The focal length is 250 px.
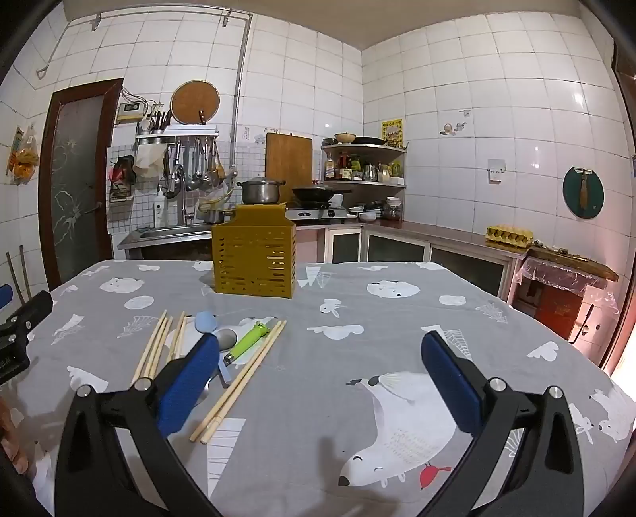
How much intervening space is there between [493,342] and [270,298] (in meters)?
0.383

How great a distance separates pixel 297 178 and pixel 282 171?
14.7 centimetres

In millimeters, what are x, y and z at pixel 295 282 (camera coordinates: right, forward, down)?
(-48, 510, 46)

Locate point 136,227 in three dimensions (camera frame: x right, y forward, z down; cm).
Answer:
(-124.3, 132.1, -23.0)

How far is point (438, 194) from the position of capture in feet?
5.808

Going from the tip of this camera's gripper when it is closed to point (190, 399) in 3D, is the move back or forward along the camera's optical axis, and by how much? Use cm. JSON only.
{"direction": "back", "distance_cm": 5.8}

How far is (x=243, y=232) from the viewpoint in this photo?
421 millimetres

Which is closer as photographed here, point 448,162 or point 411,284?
point 411,284

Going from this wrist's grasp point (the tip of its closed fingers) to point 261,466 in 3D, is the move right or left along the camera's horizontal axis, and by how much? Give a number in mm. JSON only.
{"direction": "left", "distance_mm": 44}

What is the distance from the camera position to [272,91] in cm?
164.2

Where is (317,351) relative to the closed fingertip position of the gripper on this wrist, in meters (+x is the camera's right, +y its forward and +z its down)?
(-0.004, 0.160, 0.075)

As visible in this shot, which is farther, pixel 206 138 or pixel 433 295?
pixel 206 138

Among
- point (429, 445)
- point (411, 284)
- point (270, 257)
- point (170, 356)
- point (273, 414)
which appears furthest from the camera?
point (411, 284)

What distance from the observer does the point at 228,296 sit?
1.409 feet

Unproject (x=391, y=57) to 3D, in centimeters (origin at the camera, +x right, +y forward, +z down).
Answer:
(73.6, 175.6, -205.8)

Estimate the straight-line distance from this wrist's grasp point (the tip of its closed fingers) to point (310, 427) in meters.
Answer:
0.115

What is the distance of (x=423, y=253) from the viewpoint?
4.463 ft

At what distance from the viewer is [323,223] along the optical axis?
1.560m

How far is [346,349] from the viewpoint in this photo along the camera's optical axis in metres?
0.295

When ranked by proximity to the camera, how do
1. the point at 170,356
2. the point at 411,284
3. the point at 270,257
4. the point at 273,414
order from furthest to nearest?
the point at 411,284, the point at 270,257, the point at 170,356, the point at 273,414

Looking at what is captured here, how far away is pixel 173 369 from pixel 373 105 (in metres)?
2.684

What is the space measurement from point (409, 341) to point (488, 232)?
4.397ft

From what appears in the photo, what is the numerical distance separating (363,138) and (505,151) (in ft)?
3.864

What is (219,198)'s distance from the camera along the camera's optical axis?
1.599 meters

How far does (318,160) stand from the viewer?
6.752 feet

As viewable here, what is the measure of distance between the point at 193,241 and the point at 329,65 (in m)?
2.125
